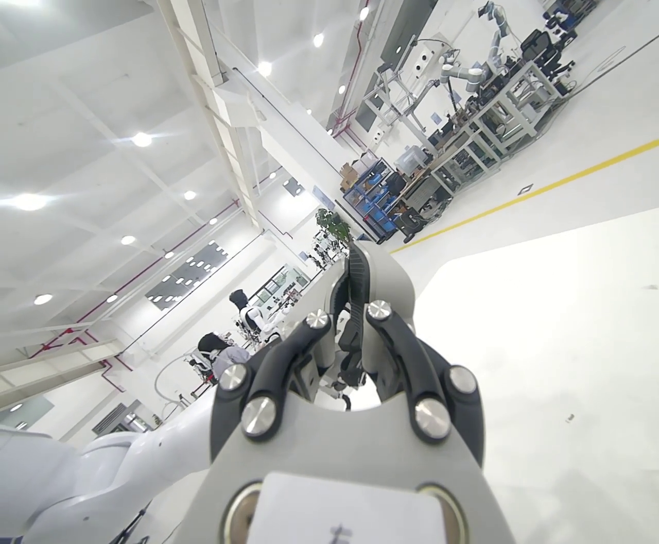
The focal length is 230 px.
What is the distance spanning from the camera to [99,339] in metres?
5.70

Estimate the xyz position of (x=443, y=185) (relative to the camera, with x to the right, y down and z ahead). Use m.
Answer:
(1.691, -1.249, 4.123)

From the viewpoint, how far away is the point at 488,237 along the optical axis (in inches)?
90.57

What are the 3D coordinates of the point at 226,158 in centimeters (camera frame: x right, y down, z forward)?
(-282.7, -219.7, 525.9)

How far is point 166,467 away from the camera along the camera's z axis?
304 mm

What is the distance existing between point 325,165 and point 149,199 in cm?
376.4

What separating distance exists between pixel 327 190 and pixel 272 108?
5.977 ft

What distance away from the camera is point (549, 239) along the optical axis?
1.668ft

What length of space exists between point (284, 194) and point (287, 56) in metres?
3.22

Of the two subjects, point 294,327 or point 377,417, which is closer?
point 377,417

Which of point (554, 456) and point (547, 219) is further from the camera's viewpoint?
point (547, 219)

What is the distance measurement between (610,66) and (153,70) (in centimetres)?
618.4

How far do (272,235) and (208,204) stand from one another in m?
1.85

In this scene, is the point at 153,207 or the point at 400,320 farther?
the point at 153,207

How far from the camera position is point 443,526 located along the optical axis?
0.04 metres

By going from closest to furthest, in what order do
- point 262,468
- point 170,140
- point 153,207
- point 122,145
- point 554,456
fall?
point 262,468
point 554,456
point 122,145
point 170,140
point 153,207

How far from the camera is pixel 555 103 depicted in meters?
3.48

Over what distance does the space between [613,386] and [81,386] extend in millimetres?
8460

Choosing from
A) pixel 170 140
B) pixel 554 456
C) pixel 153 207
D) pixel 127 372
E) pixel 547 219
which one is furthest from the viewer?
pixel 127 372

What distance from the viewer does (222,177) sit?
5835 mm

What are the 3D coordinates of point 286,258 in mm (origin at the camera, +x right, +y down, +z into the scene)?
(-1901, 131, 6977)

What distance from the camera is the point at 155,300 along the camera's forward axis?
626.0 cm

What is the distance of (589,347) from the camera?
0.30 metres
